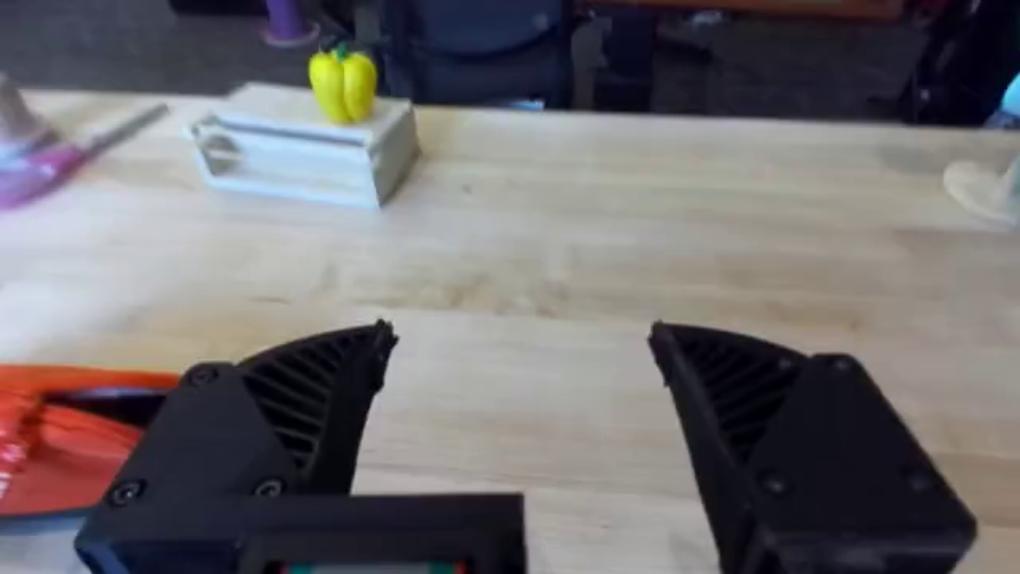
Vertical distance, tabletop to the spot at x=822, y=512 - 0.268 m
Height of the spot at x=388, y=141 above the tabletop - 0.048 m
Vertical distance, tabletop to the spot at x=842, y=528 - 0.269 m
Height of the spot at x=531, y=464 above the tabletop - 0.000 m
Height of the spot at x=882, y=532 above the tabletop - 0.269 m
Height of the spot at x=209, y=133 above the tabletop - 0.050 m
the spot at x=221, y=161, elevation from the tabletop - 0.021 m
